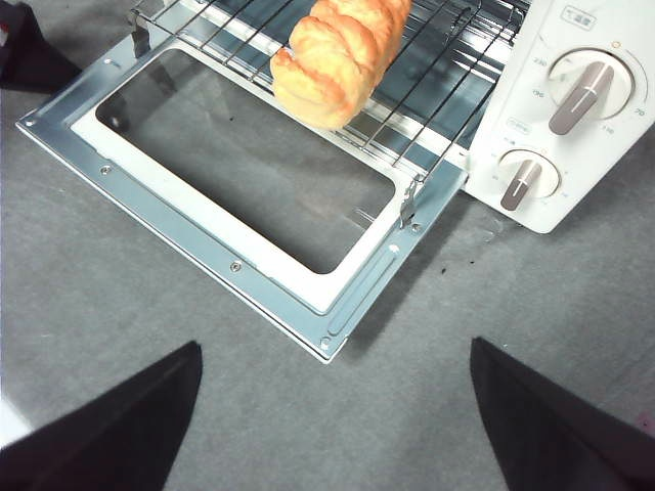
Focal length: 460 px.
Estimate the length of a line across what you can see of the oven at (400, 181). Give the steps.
Actual size: about 32.3 cm
Edge pixels: (86, 181), (598, 181)
Size in pixels = 598 - 86 = 512 px
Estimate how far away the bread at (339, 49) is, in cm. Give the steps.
Actual size: about 5.7 cm
Edge pixels: (299, 22), (381, 77)
Size in pixels = sqrt((381 - 299)^2 + (77 - 22)^2) = 99 px
Depth = focal length * actual size / size in pixels = 460 * 5.7 / 99 = 26.5 cm
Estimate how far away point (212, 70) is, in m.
0.414
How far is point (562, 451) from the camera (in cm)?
8.1
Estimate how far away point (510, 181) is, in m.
0.294
